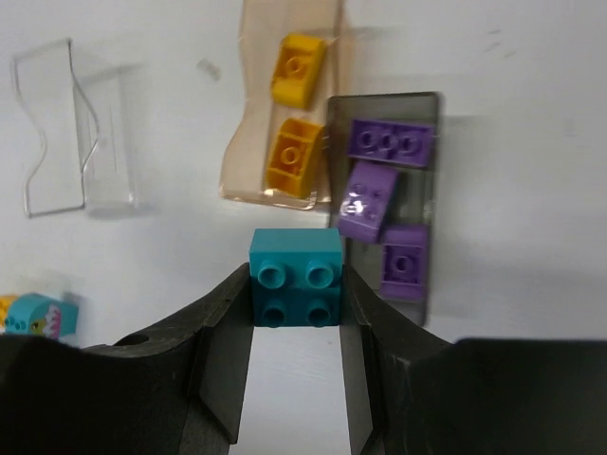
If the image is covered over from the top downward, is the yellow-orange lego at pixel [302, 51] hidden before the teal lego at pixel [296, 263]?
yes

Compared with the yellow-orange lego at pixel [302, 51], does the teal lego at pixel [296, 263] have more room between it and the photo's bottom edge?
no

